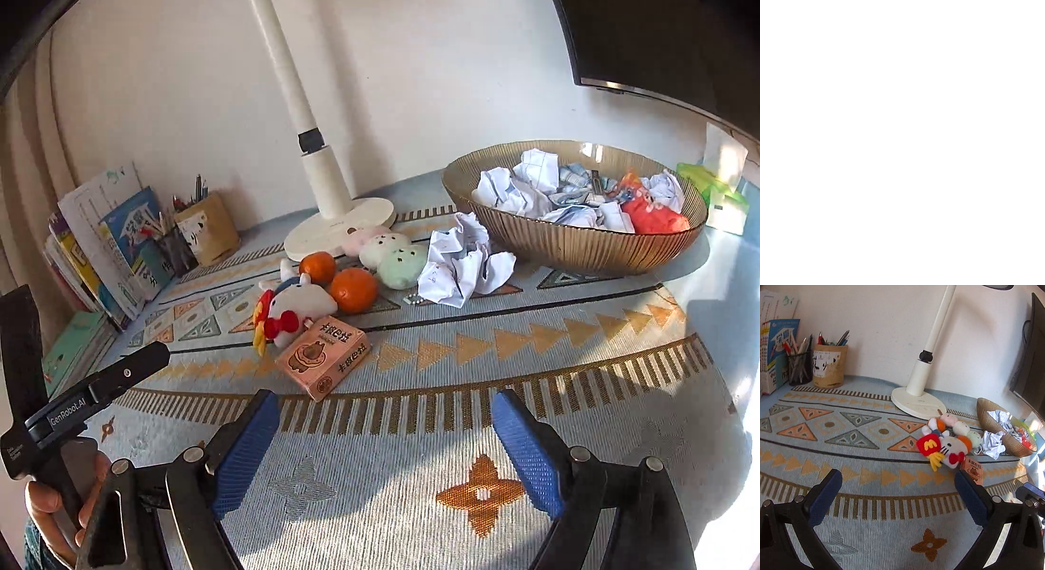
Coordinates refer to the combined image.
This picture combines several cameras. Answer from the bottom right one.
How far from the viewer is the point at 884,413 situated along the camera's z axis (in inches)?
11.41

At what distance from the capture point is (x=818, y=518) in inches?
2.19

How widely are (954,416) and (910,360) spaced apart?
0.733ft

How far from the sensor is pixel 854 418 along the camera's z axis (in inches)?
9.86

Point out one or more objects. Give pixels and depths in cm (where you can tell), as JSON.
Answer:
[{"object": "dark monitor", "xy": [1041, 373]}, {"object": "pink card box", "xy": [973, 470], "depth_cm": 19.3}, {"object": "ribbed golden bowl", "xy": [991, 421], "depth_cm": 28.5}, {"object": "red bow", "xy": [954, 458], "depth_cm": 19.1}]

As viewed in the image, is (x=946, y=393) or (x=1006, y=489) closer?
(x=1006, y=489)

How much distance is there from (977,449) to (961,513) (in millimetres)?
177

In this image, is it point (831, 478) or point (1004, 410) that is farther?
point (1004, 410)

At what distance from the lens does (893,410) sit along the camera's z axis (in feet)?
1.018

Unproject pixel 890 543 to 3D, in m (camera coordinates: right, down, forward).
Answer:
(-0.011, 0.120, 0.101)

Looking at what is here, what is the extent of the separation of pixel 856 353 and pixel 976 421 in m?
0.445

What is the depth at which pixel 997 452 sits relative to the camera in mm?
249

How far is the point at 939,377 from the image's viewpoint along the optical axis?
433mm

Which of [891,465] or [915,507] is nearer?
[915,507]

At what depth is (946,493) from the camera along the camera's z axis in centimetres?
17.0

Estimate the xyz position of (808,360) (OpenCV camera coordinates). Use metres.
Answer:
(-0.275, -0.204, 0.291)

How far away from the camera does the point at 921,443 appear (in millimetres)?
213

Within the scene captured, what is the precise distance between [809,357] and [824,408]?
205mm
